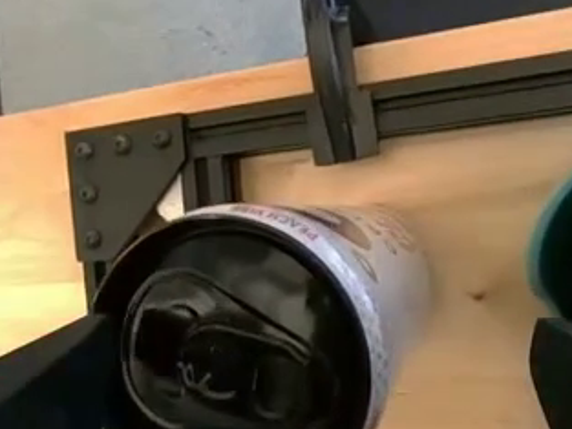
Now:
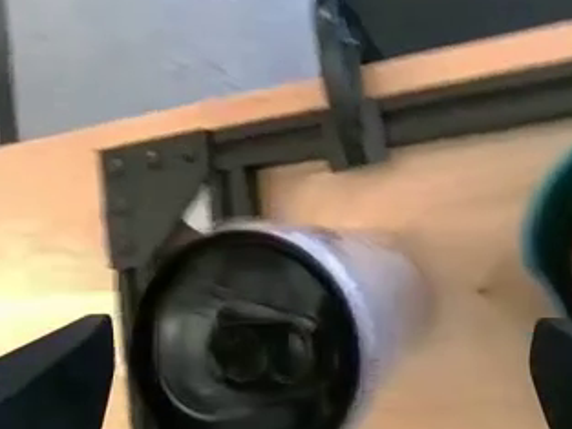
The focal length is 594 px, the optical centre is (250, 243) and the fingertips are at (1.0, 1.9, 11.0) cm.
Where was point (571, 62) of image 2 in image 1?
out of view
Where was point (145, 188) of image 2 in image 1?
[114, 176]
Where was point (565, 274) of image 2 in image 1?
out of view
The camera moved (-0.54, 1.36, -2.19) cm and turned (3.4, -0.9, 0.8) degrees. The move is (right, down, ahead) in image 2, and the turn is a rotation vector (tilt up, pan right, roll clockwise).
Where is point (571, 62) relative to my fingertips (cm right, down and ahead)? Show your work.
In image 1: out of view, so can't triangulate
Depth by eye ≈ 22.8 cm
Right of the camera ≈ 12.5 cm
Down from the camera ≈ -7.0 cm
Offset = (right, down, depth) - fingertips = (12.5, -7.0, 22.8) - (1.0, 1.9, 11.0) = (11.5, -8.9, 11.8) cm
Between the fingers? no
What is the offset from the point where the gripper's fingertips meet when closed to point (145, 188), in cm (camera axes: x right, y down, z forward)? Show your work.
In image 1: (114, 176)
Lens distortion: small
Corrected for the turn = (114, 176) rotated by (-3.4, 0.9, -0.8) degrees = (124, 213)
Disparity in y = 213 - 188 = 25 px
Pixels from centre = 213 - 243 = -30 px
Depth = (focal length × move down - pixels from centre × move ahead) / disparity = (594 × 1.36 - (-30) × (-2.19)) / 25 = (807.84 - 65.7) / 25 = 742.14 / 25 = 29.7 cm
Right of the camera = (x - centre x) × depth / focal length = (145 - 250) × 29.7 / 594 = -5.2 cm
Down from the camera = (y - centre y) × depth / focal length = (188 - 243) × 29.7 / 594 = -2.8 cm
Offset = (right, down, depth) - fingertips = (-5.2, -2.8, 29.7) - (1.0, 1.9, 11.0) = (-6.2, -4.7, 18.7) cm
Between the fingers? no
